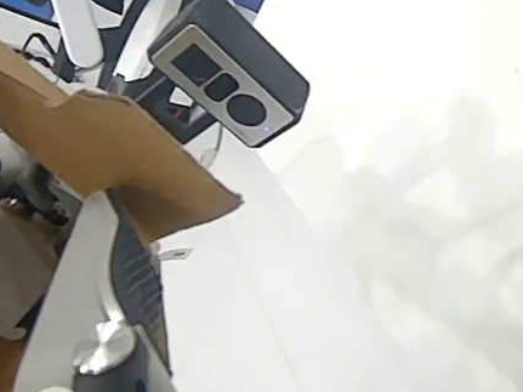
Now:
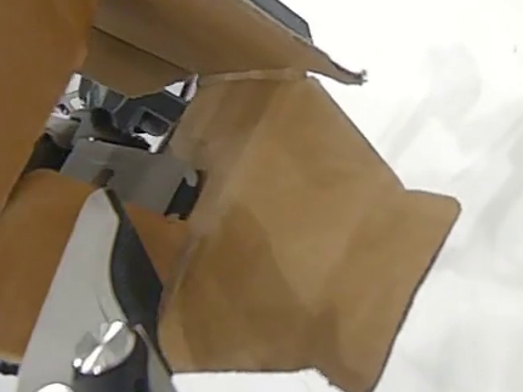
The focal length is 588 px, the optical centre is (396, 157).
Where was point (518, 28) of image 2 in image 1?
out of view
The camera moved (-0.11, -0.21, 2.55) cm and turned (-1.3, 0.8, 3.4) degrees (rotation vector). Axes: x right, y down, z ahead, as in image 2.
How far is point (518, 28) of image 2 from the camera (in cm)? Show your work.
Same point in image 1: out of view, so can't triangulate
Depth ≈ 35.2 cm
